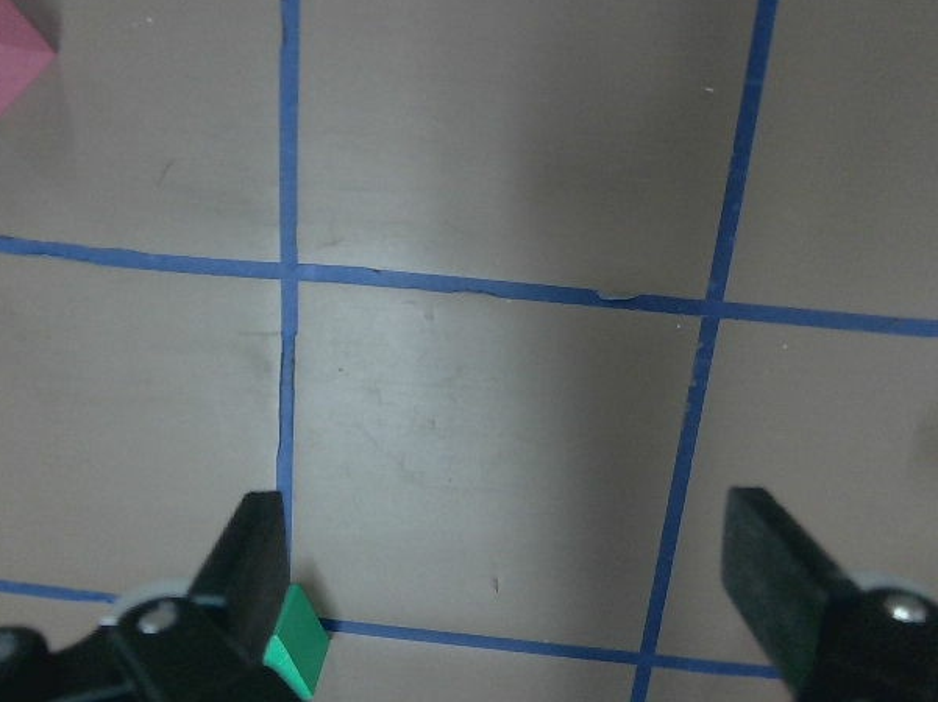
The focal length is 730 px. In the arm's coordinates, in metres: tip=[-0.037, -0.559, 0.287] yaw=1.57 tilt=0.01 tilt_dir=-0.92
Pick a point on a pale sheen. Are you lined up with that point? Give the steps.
Pale sheen: pixel (454, 359)
Where the gripper would land: (484, 293)
Offset right in the picture ≈ -0.018 m
Offset up in the picture ≈ -0.041 m
Picture right, in the arm's axes = (cos(yaw), sin(yaw)) = (cos(1.57), sin(1.57)) = (0.001, 1.000)
Picture up, in the arm's axes = (-sin(yaw), cos(yaw)) = (-1.000, 0.001)
Move = offset right * picture right + offset up * picture up = -0.018 * (0.001, 1.000) + (-0.041) * (-1.000, 0.001) = (0.041, -0.018) m
New position = tip + move = (-0.037, -0.559) + (0.041, -0.018) = (0.004, -0.577) m
Length of the move = sqrt(0.041^2 + (-0.018)^2) = 0.045 m
Lined up (within 0.02 m)? 0.045 >= 0.02, so no
